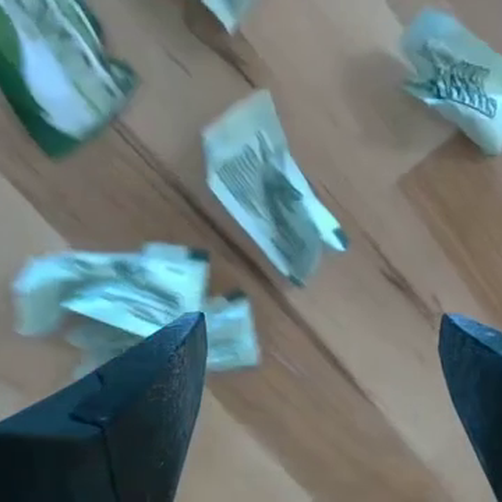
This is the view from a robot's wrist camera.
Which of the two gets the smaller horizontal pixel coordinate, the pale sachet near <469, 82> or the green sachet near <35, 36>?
The green sachet.
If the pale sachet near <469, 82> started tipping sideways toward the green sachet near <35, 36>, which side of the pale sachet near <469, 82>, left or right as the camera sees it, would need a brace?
Left.
